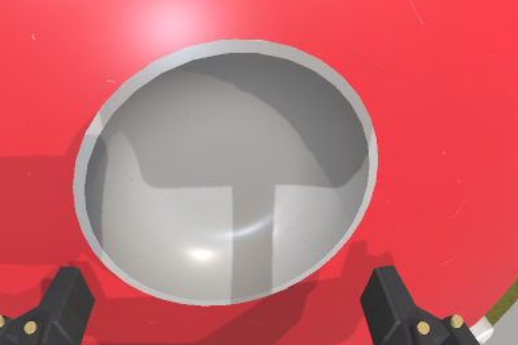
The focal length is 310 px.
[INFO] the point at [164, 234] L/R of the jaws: left
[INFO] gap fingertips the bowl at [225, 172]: 44 millimeters
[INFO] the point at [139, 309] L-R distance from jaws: 41 millimeters left
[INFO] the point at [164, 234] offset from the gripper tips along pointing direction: 6 millimeters
